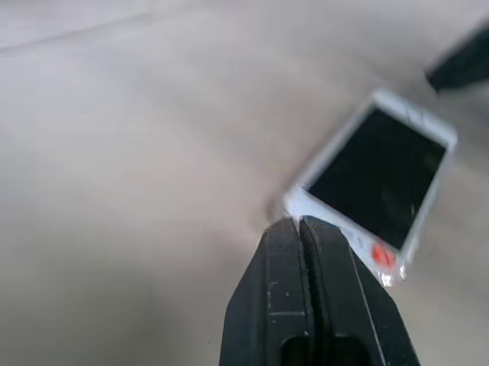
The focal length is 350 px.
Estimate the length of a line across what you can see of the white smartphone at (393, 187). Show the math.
Physical size ≈ 6.0 cm
Edge pixels: (330, 141), (428, 213)
Apparent size = √((428 - 330)² + (213 - 141)²) = 122 px
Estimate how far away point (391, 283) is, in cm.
14.8
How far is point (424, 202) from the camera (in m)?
0.172
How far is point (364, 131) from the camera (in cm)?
19.4
